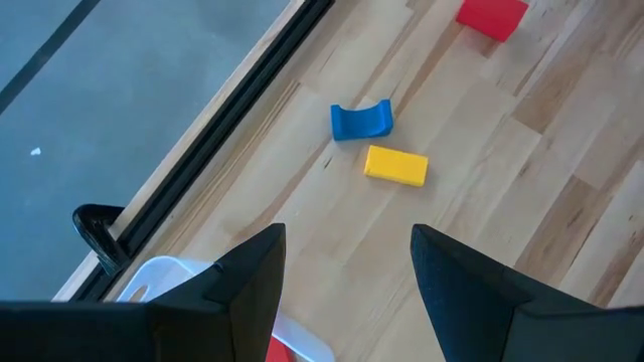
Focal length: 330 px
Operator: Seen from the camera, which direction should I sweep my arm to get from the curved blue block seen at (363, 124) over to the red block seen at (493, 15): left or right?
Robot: right
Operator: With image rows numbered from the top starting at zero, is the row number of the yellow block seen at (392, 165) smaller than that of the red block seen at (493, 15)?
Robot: no
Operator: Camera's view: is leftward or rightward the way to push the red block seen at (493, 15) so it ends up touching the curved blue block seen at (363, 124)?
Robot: leftward
